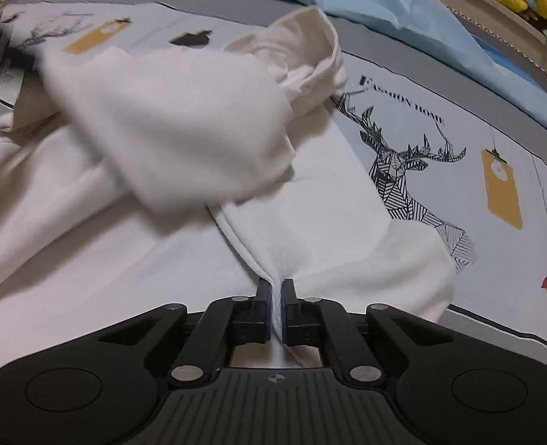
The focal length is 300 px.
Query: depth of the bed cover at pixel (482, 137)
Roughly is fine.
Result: 33 centimeters.
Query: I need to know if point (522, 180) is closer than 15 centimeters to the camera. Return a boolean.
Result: False
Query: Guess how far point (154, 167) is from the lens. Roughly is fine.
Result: 14 centimeters.
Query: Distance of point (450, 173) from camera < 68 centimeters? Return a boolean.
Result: True
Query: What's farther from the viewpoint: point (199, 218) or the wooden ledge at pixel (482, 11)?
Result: The wooden ledge at pixel (482, 11).
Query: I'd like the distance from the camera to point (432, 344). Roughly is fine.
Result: 7 centimeters.
